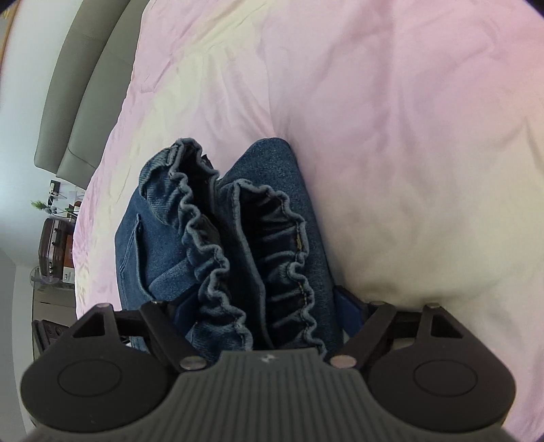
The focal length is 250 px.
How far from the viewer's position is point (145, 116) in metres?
0.52

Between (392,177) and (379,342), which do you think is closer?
(379,342)

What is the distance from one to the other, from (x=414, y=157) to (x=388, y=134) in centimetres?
2.2

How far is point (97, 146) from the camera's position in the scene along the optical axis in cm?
102.6

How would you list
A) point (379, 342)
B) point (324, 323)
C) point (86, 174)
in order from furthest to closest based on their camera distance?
point (86, 174)
point (324, 323)
point (379, 342)

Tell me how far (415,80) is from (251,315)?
15.9 centimetres

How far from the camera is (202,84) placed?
1.041ft

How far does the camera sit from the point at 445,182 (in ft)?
0.32

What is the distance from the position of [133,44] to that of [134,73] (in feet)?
0.76

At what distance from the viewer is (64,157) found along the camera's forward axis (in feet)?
3.61

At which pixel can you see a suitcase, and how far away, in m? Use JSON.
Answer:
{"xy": [54, 251], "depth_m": 1.572}

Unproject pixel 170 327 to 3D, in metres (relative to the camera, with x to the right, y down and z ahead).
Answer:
(-0.031, 0.032, 0.073)

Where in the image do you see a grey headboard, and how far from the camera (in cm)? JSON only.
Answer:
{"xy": [78, 101], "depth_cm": 86.2}

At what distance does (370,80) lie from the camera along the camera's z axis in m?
0.13

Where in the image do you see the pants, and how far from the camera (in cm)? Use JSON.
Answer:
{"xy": [237, 238], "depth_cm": 11.9}

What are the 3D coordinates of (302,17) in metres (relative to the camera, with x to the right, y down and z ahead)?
(0.034, -0.202, 0.179)

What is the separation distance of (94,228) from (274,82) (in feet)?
2.85

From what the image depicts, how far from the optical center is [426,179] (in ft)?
0.34

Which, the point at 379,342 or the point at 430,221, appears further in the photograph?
the point at 430,221

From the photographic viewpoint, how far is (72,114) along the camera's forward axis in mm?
906
